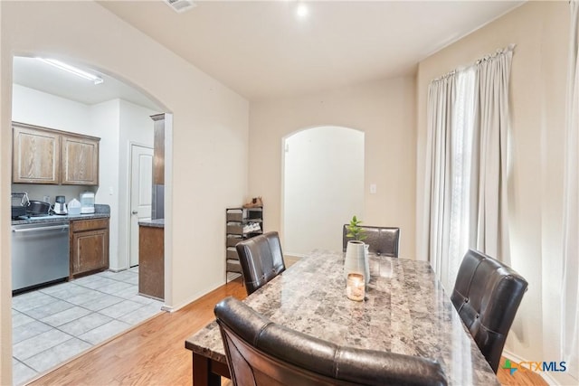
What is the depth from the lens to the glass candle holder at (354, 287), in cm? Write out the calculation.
Opposite edges: (355, 273), (355, 301)
Actual span parallel to the image plane ≈ 13.6 cm
Span in the image = 301 − 273 = 28 px
Focal length ≈ 250 px
Distance from the camera = focal length × actual span ÷ span in the image = 250 × 13.6 ÷ 28 = 121.4 cm
